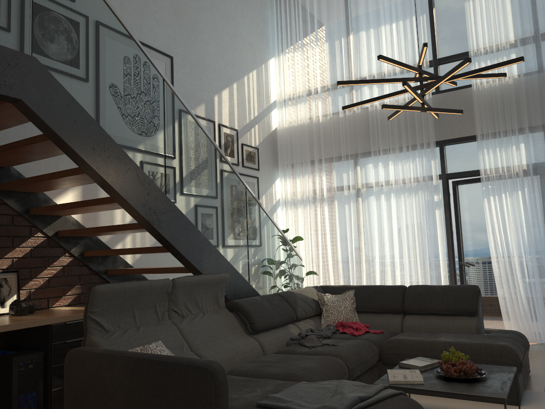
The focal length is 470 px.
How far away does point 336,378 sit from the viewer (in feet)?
9.84

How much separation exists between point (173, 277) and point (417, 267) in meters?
3.03

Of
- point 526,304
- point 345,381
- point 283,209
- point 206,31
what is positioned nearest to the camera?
point 345,381

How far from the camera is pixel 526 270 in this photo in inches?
208

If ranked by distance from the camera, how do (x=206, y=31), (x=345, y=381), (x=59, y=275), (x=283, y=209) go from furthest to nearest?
(x=283, y=209)
(x=206, y=31)
(x=59, y=275)
(x=345, y=381)

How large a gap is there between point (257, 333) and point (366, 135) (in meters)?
3.81

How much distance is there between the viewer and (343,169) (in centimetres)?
657

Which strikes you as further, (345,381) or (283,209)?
(283,209)

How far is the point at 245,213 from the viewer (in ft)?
14.3

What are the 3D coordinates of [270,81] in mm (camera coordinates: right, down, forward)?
(-37, -1898, 7300)

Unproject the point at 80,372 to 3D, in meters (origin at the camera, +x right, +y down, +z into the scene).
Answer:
(-1.01, 0.88, 2.48)

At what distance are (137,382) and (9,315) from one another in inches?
70.5

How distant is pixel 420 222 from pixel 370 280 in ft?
3.27

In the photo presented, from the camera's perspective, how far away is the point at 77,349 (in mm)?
2552

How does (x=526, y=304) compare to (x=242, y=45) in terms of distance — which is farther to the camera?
(x=242, y=45)

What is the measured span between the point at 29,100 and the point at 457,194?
17.2ft

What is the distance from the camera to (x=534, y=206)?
5307 mm

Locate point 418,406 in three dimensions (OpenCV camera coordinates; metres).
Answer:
(0.69, 0.95, 2.23)

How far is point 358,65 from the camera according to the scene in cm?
670

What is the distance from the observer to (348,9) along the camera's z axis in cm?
686

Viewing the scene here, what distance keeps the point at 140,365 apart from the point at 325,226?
4.75m

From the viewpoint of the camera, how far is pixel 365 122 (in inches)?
261
